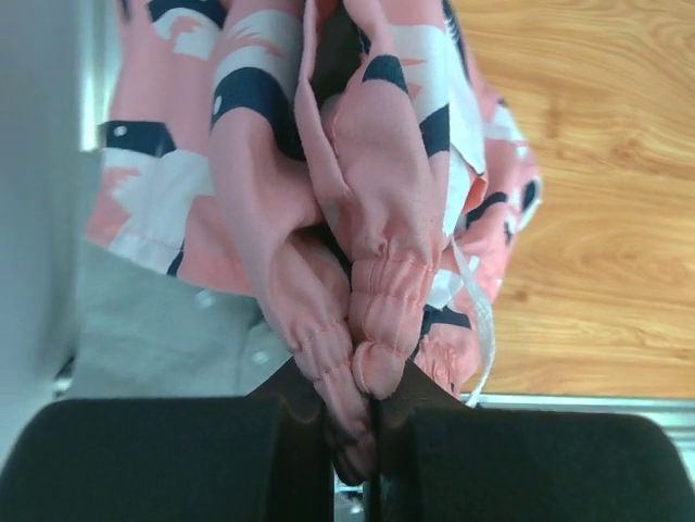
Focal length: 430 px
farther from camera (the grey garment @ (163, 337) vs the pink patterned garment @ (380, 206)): grey garment
